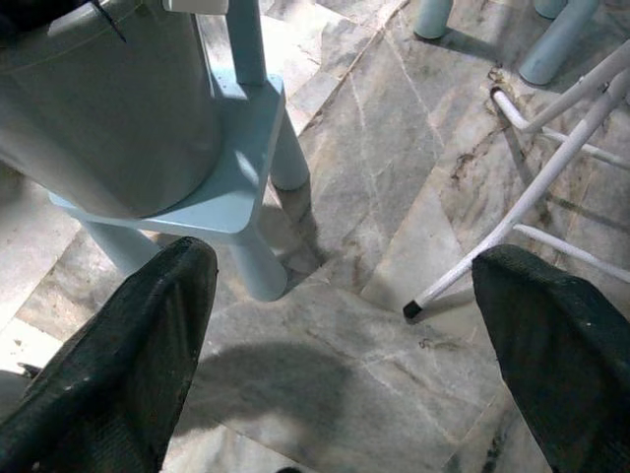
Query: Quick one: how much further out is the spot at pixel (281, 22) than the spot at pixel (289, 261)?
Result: 234 millimeters.
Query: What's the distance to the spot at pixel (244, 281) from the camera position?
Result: 728 millimeters.
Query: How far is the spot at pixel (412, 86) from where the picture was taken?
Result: 953 millimeters.
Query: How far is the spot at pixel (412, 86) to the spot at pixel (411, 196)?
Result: 295 millimeters.
